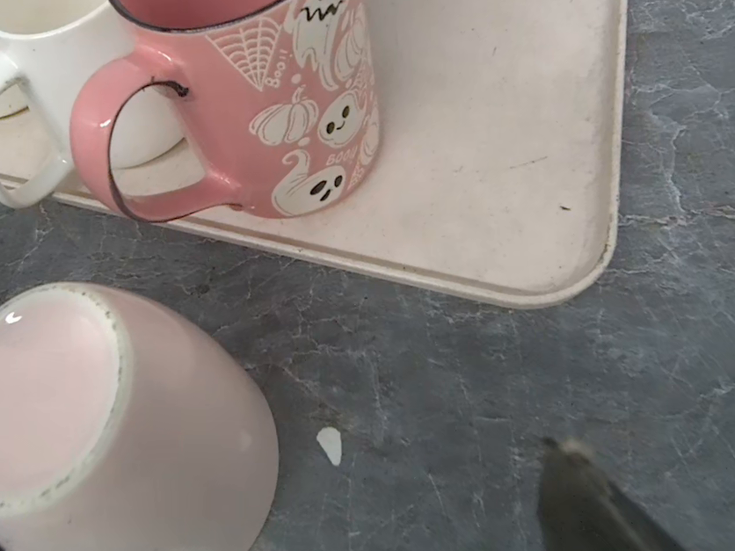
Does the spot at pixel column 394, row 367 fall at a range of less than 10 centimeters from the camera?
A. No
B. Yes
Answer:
A
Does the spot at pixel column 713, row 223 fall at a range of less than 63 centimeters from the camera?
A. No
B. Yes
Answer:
B
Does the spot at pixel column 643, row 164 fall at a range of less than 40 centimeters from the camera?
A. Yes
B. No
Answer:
A
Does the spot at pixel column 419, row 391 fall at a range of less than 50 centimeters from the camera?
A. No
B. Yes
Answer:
B
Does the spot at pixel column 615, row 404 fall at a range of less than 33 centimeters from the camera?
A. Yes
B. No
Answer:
A
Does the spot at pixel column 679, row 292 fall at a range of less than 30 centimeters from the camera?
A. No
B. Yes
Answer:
B
